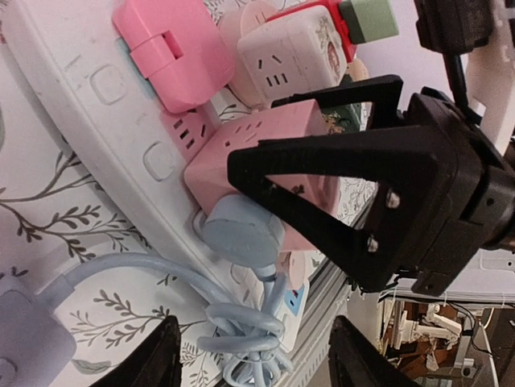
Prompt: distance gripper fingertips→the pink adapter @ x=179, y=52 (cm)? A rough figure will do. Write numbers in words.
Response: twelve centimetres

